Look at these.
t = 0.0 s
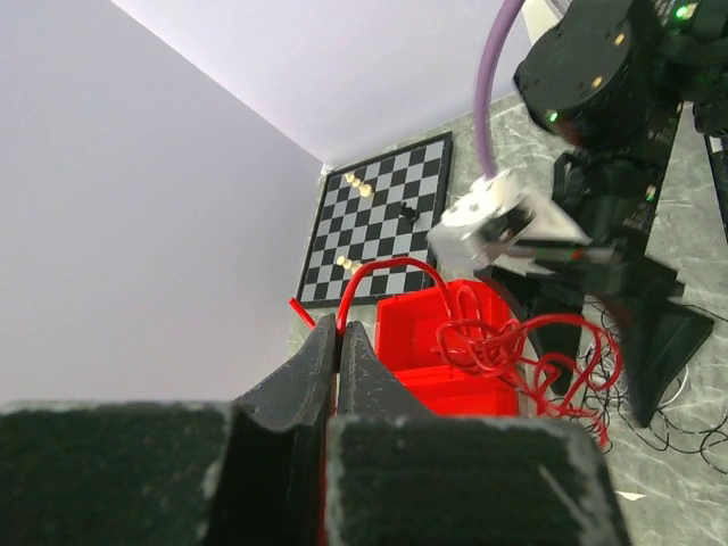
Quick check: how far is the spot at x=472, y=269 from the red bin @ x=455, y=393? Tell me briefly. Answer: The distance separating the spot at x=472, y=269 and the red bin @ x=455, y=393 is roughly 37.4 cm.
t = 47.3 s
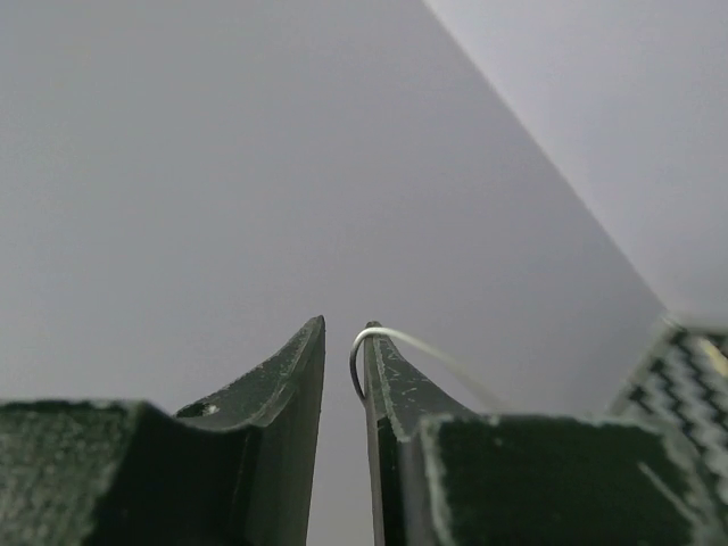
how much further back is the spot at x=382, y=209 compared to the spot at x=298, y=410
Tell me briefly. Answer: The difference in camera distance, the spot at x=382, y=209 minus the spot at x=298, y=410, is 66.5 cm.
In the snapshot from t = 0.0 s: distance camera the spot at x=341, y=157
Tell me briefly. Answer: The spot at x=341, y=157 has a depth from the camera of 102.7 cm.
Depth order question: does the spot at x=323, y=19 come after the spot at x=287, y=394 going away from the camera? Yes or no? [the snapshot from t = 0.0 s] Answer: Yes.
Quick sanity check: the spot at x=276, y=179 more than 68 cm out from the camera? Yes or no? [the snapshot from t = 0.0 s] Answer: Yes.
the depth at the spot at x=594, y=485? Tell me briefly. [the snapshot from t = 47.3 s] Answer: The distance from the camera to the spot at x=594, y=485 is 3.1 cm.
